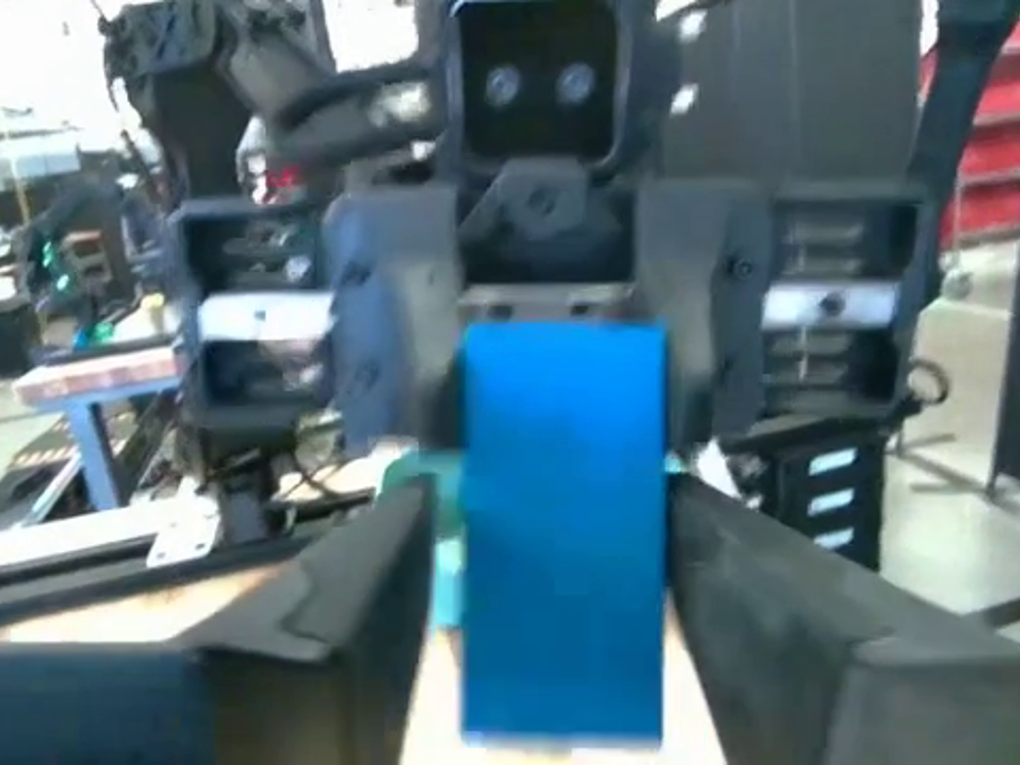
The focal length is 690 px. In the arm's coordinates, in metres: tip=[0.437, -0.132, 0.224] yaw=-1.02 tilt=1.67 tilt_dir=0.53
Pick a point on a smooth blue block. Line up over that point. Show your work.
Smooth blue block: at (564, 381)
Spot straight below the gripper: (555, 509)
Offset right in the picture ≈ 0.003 m
Offset up in the picture ≈ -0.004 m
Picture right, in the arm's axes = (cos(yaw), sin(yaw)) = (cos(-1.02), sin(-1.02)) = (0.523, -0.852)
Picture up, in the arm's axes = (-sin(yaw), cos(yaw)) = (0.852, 0.523)
Move = offset right × picture right + offset up × picture up = 0.003 × (0.523, -0.852) + (-0.004) × (0.852, 0.523) = (-0.002, -0.005) m
Goal = tip + move = (0.437, -0.132) + (-0.002, -0.005) = (0.435, -0.137) m
Distance to move = √((-0.002)² + (-0.005)²) = 0.005 m
Lined up to begin with (within 0.02 m)? 0.005 < 0.02, so yes
